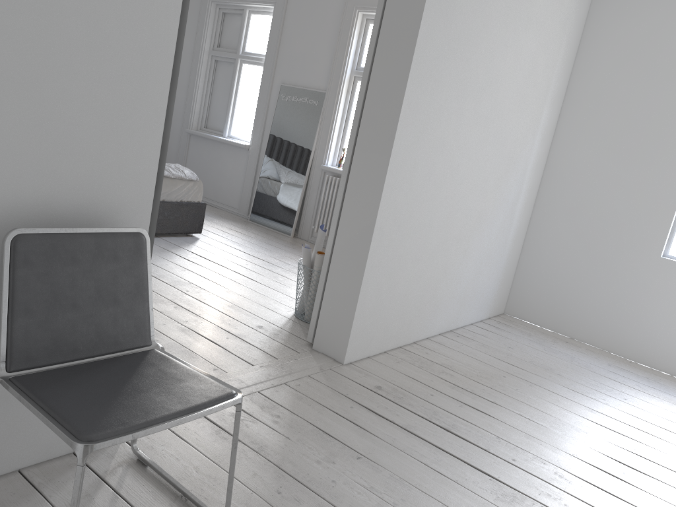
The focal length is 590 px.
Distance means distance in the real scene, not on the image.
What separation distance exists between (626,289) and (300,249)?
9.41 feet

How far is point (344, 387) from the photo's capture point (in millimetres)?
2867

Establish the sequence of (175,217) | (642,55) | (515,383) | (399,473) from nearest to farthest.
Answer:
(399,473)
(515,383)
(642,55)
(175,217)

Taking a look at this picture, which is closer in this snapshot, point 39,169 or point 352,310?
point 39,169

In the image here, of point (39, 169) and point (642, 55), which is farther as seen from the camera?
point (642, 55)

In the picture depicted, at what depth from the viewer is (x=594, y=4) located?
14.6 ft

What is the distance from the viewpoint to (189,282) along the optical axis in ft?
13.0

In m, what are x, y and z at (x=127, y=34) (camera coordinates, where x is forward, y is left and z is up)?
(1.67, 0.60, 0.62)

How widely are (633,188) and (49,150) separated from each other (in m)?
4.04

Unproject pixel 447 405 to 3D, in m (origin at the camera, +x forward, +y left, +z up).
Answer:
(2.92, -0.55, -0.77)

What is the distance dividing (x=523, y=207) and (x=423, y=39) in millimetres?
2145

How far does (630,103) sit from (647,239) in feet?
3.32

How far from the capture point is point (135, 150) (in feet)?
5.90

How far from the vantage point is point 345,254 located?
3104 mm

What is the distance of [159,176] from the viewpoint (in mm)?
1924

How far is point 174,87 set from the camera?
6.11ft

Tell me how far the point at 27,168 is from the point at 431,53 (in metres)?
2.04

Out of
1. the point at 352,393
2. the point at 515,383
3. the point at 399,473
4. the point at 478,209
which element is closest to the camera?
the point at 399,473

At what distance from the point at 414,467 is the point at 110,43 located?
1.82 meters

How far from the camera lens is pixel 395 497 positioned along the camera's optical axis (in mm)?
2066

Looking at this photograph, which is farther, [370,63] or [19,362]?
[370,63]

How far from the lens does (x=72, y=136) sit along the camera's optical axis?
5.36ft

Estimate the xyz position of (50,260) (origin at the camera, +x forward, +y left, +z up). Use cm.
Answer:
(154, 76, -2)
